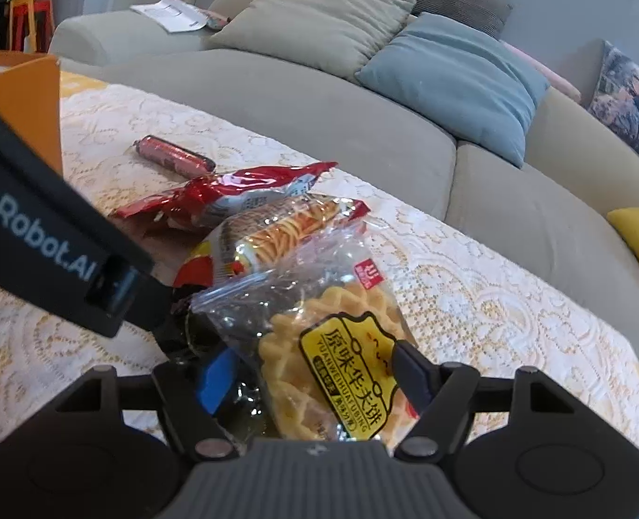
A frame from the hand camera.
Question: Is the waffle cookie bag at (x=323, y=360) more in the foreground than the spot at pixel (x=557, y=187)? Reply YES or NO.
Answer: YES

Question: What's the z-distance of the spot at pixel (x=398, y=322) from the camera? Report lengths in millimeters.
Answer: Seen from the camera, the spot at pixel (x=398, y=322) lies at a depth of 169 mm.

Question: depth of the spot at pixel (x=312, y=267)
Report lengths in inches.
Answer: Along the camera's viewing axis, the spot at pixel (x=312, y=267) is 6.3 in out.

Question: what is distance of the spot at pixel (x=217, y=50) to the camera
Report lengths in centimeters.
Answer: The spot at pixel (x=217, y=50) lies at roughly 73.7 cm from the camera.

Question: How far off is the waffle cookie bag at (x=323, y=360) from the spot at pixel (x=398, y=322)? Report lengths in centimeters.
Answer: Straight-line distance, the spot at pixel (x=398, y=322) to the waffle cookie bag at (x=323, y=360): 5.2 cm.

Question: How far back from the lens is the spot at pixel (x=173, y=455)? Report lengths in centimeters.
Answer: The estimated depth of the spot at pixel (x=173, y=455) from the camera is 5.2 cm.

